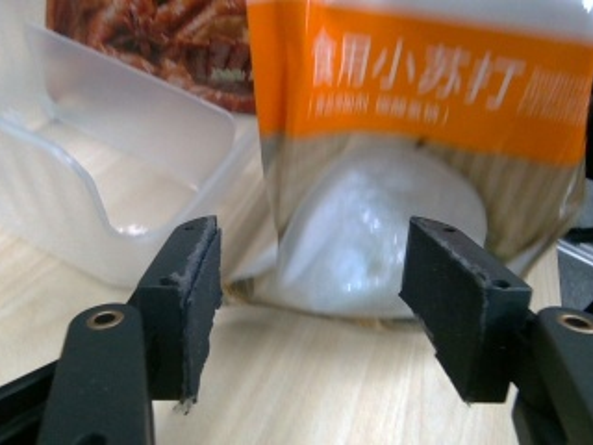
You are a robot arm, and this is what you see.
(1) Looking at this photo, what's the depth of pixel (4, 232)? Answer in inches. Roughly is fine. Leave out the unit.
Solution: 8
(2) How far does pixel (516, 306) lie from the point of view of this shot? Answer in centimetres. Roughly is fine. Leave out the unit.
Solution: 6
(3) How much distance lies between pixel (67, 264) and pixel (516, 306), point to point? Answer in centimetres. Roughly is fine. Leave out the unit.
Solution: 20
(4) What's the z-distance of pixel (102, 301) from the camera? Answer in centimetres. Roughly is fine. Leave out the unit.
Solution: 19
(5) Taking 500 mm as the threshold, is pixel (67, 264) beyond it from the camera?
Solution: no
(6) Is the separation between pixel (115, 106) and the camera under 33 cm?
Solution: yes
